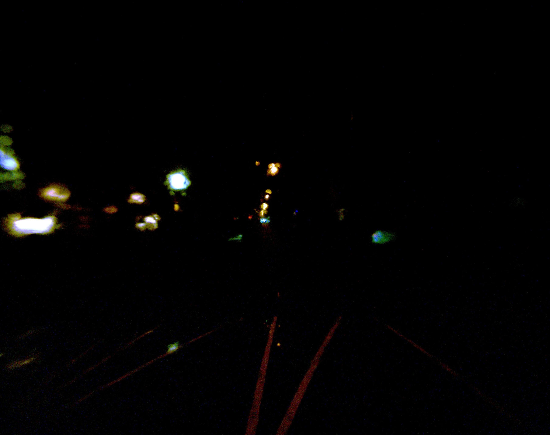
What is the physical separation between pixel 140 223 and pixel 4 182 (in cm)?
415

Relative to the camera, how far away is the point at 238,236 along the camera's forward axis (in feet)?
43.4

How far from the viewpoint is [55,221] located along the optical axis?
23.9ft

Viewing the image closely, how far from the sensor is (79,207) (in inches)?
319

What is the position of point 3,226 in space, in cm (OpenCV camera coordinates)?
(-927, 22, 656)

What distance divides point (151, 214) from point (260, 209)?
159 ft

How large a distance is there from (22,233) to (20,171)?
7.08 feet

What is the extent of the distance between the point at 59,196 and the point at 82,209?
946 millimetres

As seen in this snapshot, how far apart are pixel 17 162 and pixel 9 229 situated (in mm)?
2340

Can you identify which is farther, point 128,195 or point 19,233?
point 128,195

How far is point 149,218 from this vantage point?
9496 millimetres

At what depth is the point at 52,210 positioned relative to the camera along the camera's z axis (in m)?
7.24

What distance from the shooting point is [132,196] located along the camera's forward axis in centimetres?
888

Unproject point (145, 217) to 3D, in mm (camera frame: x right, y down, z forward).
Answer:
(-6320, -118, 9381)

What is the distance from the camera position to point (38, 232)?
22.8 ft

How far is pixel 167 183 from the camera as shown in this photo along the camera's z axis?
10331mm

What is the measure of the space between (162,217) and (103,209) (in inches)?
91.5

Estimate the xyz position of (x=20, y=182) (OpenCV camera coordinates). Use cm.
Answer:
(-887, -130, 671)

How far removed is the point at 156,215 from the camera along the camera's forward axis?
971cm
